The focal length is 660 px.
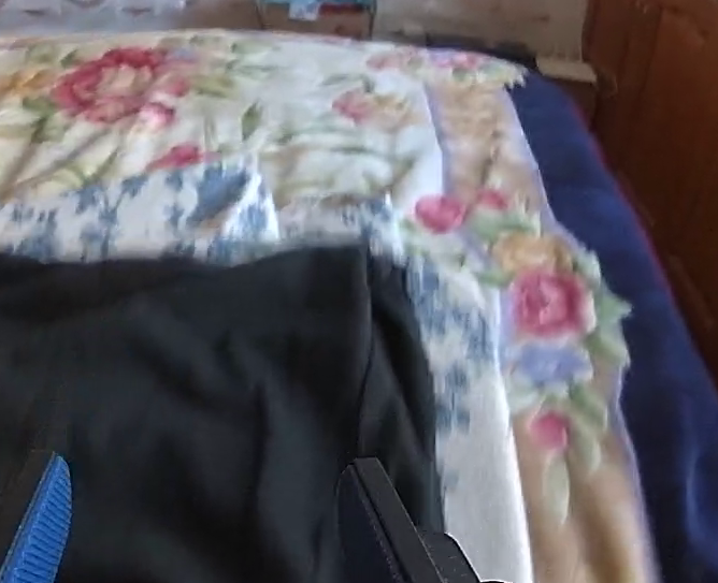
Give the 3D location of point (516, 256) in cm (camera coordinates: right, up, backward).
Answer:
(19.3, 4.2, -79.1)

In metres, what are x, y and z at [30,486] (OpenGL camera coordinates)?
(-0.050, -0.031, -0.091)

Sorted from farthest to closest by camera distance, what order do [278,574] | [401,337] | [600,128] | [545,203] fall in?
1. [600,128]
2. [545,203]
3. [401,337]
4. [278,574]

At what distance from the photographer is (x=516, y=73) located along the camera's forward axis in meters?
1.27

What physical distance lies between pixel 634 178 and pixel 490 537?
66.15 inches

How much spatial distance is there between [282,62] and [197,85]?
0.18 metres

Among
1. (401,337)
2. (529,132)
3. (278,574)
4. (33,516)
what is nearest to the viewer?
(33,516)

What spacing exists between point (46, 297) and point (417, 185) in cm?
68.7

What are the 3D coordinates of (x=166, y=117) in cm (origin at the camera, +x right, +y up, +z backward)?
(-28.9, 27.0, -96.2)

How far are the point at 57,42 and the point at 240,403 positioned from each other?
1.22m

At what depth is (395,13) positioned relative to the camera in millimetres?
1842

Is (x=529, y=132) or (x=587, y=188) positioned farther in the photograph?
(x=529, y=132)

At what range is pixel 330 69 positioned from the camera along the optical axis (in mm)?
1158

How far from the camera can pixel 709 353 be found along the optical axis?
1.33 metres

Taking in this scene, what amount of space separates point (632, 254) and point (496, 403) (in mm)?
650

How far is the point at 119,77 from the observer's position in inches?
41.79

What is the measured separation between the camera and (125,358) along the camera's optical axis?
0.753 ft

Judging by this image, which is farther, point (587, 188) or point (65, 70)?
point (65, 70)

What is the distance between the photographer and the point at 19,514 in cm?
8.3

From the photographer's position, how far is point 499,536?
0.21m

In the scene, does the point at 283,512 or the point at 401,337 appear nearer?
the point at 283,512

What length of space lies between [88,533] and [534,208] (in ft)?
2.60

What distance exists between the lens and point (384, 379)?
0.23 m
